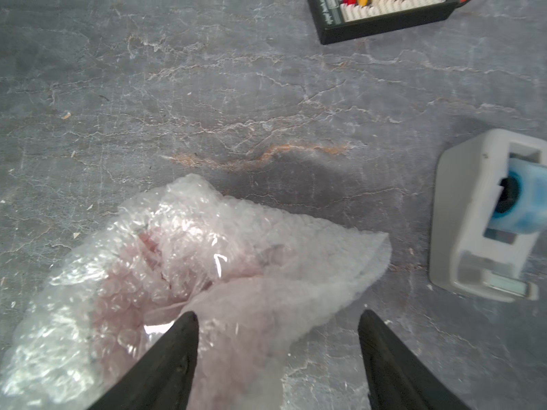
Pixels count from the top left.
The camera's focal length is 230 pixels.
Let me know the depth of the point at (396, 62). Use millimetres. It's roughly 233 millimetres from the lens.
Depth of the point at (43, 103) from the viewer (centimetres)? Its depth is about 23.3 centimetres.
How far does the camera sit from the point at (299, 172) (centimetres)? 21.3 centimetres or so.
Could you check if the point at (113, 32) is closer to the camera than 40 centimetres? yep
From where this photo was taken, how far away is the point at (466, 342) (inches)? Its depth is about 7.2 inches.
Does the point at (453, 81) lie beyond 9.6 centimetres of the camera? yep
